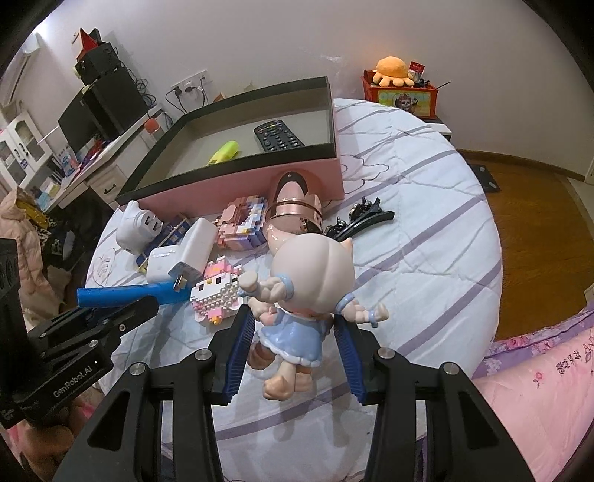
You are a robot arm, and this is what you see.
1. How far is the blue dress seen at (293, 337) located from the black remote control seen at (273, 134) (cm)?
Estimated: 25.8 cm.
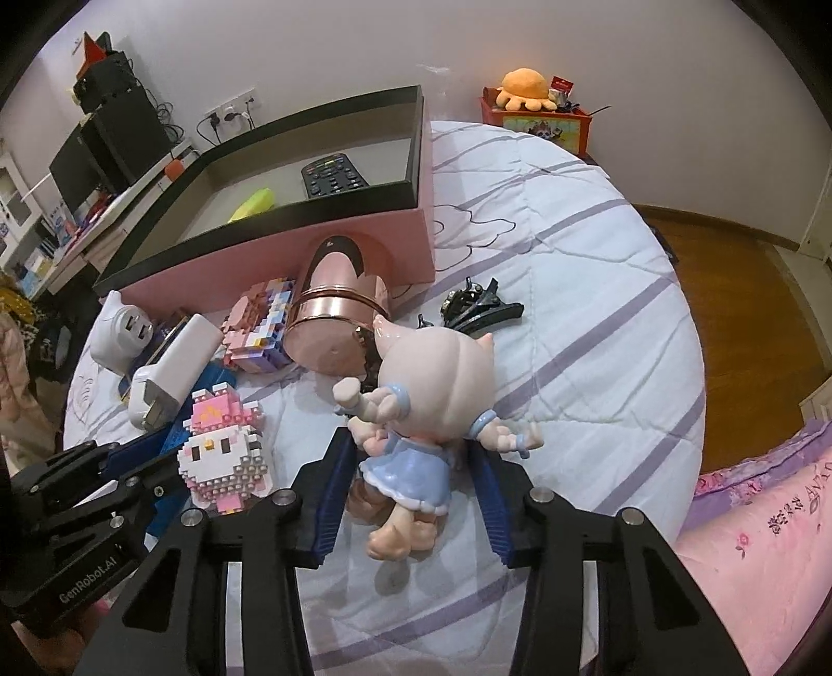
2. How far is the blue dress seen at (411, 472) located from the black remote seen at (330, 174) (cm)?
Estimated: 22.9 cm.
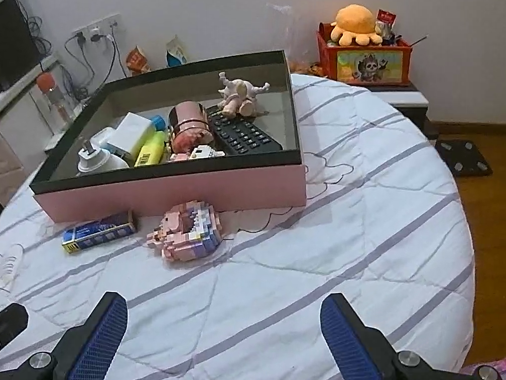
3. How far is the black remote control seen at (237, 134) located from the box seen at (271, 180) (cm)?
Estimated: 9.3 cm.
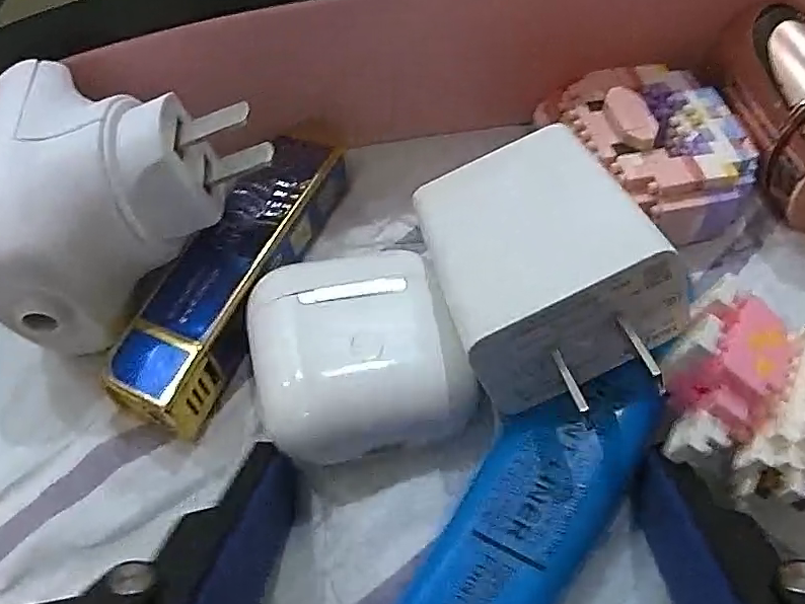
4. How far is the blue highlighter seen at (552, 481) located from the white plug adapter seen at (557, 276) (cm)?
Estimated: 3.5 cm.
